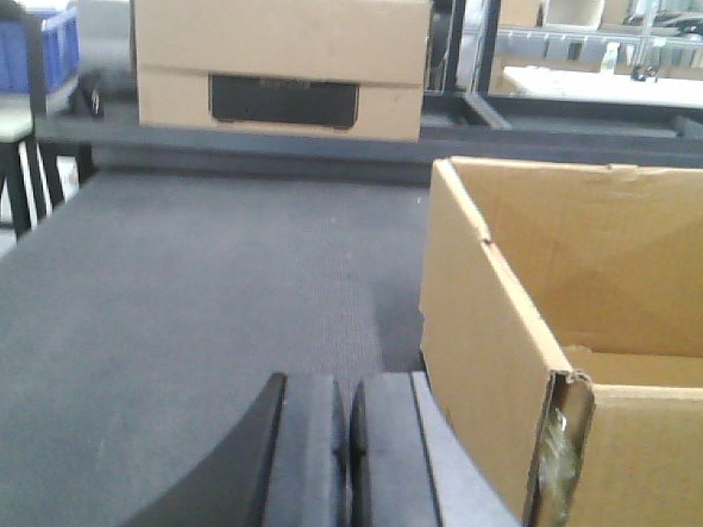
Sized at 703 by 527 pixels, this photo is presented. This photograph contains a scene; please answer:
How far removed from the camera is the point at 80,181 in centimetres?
99.6

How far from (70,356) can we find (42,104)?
0.979 m

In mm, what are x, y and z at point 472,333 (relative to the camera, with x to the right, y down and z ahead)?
(74, 43, 366)

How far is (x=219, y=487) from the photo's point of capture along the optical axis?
0.074 metres

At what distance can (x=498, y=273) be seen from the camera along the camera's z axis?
0.316 metres

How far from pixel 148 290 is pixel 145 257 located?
8.2 cm

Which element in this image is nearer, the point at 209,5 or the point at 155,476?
the point at 155,476

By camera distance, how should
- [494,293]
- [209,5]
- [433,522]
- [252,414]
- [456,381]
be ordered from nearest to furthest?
[433,522] < [252,414] < [494,293] < [456,381] < [209,5]

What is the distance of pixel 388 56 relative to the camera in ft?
3.042

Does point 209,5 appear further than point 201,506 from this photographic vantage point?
Yes

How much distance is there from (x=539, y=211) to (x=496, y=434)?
0.907 ft

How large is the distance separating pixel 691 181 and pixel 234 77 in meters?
0.659

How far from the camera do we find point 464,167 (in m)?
0.518

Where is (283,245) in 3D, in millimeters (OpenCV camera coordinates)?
(-90, -23, 771)

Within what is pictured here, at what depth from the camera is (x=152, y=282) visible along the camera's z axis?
662mm

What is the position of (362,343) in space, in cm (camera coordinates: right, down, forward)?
(1.0, 7.9, 58.7)

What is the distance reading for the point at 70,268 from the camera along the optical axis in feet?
2.222

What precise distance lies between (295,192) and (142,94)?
28.7cm

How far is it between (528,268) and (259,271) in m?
0.310

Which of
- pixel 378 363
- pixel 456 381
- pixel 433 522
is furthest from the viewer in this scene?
pixel 378 363

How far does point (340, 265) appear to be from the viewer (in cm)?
73.1

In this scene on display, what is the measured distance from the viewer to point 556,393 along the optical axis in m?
0.249

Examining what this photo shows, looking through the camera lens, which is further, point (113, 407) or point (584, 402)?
point (113, 407)
